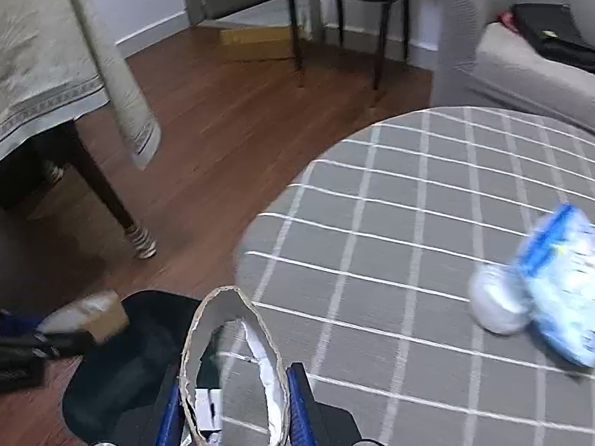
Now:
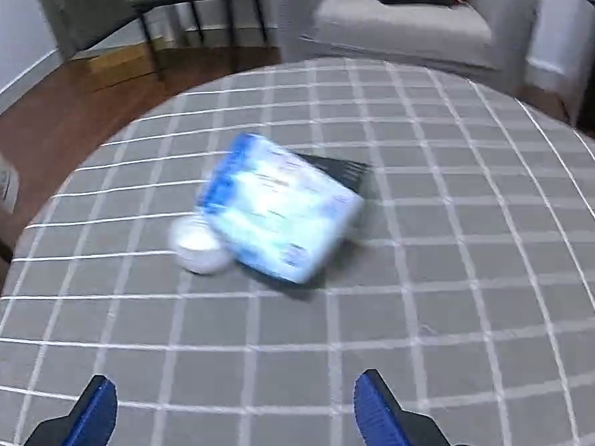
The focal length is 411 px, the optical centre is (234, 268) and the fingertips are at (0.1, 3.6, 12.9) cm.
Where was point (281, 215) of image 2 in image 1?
[583, 296]
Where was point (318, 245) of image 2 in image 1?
out of view
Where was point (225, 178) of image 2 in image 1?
[545, 244]
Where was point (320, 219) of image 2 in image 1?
out of view
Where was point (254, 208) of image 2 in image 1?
[563, 282]
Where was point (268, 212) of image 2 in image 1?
[573, 290]
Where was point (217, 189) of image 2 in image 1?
[535, 252]
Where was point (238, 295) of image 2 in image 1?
[530, 366]
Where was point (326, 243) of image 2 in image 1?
out of view
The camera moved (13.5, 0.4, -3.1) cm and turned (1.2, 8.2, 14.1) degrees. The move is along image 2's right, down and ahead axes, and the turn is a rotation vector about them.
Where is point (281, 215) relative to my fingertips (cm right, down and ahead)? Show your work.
In image 1: (583, 296)
Lens distortion: too large to triangulate
Depth by eye ≈ 21.1 cm
Right of the camera = (x − centre x) × depth ÷ focal length = (281 − 234) × 21.1 ÷ 411 = 2.4 cm
Down from the camera = (y − centre y) × depth ÷ focal length = (215 − 268) × 21.1 ÷ 411 = -2.7 cm
Offset = (right, down, depth) − fingertips = (2.4, -2.7, 21.1) − (0.1, 3.6, 12.9) = (2.3, -6.3, 8.2) cm
Between the fingers? no
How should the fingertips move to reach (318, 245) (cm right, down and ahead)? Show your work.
In image 1: out of view, so can't triangulate
Depth by eye ≈ 20.0 cm
Right of the camera = (x − centre x) × depth ÷ focal length = (318 − 234) × 20.0 ÷ 411 = 4.1 cm
Down from the camera = (y − centre y) × depth ÷ focal length = (245 − 268) × 20.0 ÷ 411 = -1.1 cm
Offset = (right, down, depth) − fingertips = (4.1, -1.1, 20.0) − (0.1, 3.6, 12.9) = (4.0, -4.7, 7.1) cm
Between the fingers? no
